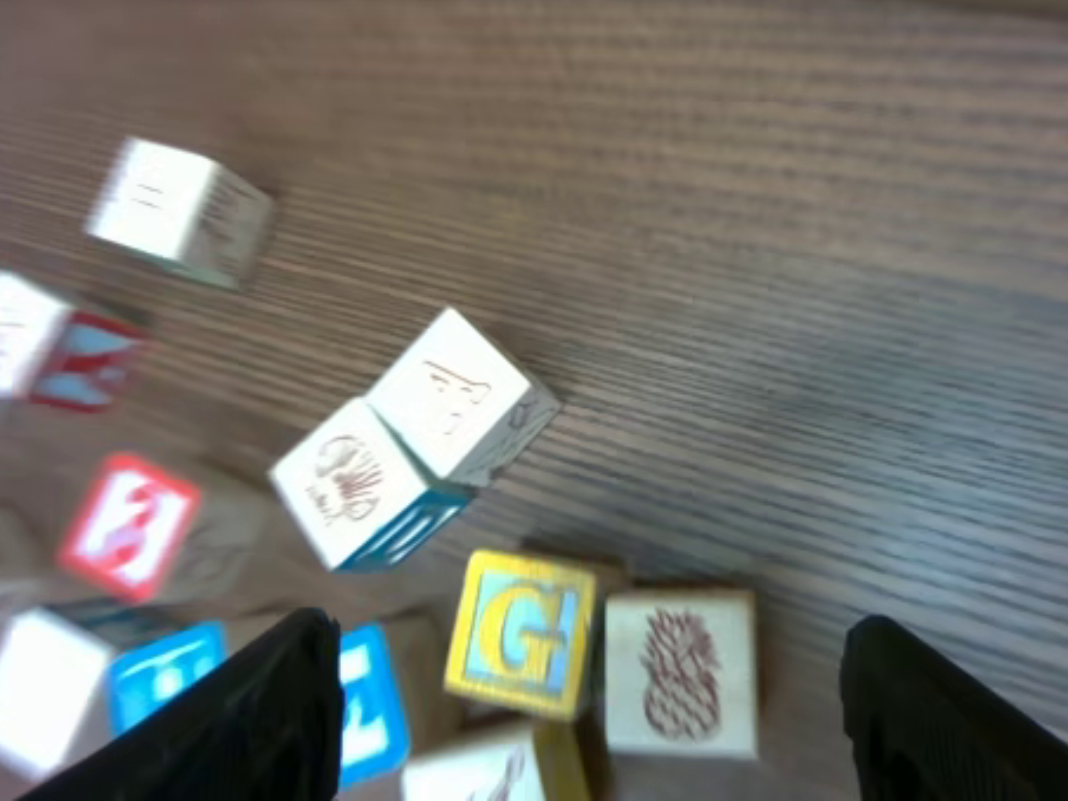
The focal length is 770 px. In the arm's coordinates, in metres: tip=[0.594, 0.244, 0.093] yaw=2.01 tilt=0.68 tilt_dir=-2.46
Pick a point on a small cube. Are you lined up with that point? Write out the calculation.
Small cube: at (681, 674)
Spot straight below the gripper: (670, 614)
Error right in the picture ~ 0.002 m
Error up in the picture ~ -0.012 m
Picture right, in the arm's axes = (cos(yaw), sin(yaw)) = (cos(2.01), sin(2.01)) = (-0.425, 0.905)
Picture up, in the arm's axes = (-sin(yaw), cos(yaw)) = (-0.905, -0.425)
Move = error right * picture right + error up * picture up = 0.002 * (-0.425, 0.905) + (-0.012) * (-0.905, -0.425) = (0.010, 0.007) m
Goal = tip + move = (0.594, 0.244) + (0.010, 0.007) = (0.604, 0.251) m
Length of the move = sqrt(0.010**2 + 0.007**2) = 0.012 m
Lined up (within 0.02 m)? 0.012 < 0.02, so yes
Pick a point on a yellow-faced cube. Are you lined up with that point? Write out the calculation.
Yellow-faced cube: at (518, 655)
Spot straight below the gripper: (670, 614)
Error right in the picture ~ -0.033 m
Error up in the picture ~ -0.010 m
Picture right, in the arm's axes = (cos(yaw), sin(yaw)) = (cos(2.01), sin(2.01)) = (-0.425, 0.905)
Picture up, in the arm's axes = (-sin(yaw), cos(yaw)) = (-0.905, -0.425)
Move = error right * picture right + error up * picture up = -0.033 * (-0.425, 0.905) + (-0.010) * (-0.905, -0.425) = (0.023, -0.026) m
Goal = tip + move = (0.594, 0.244) + (0.023, -0.026) = (0.617, 0.218) m
Length of the move = sqrt(0.023**2 + (-0.026)**2) = 0.035 m
Lined up (within 0.02 m)? 0.035 >= 0.02, so no
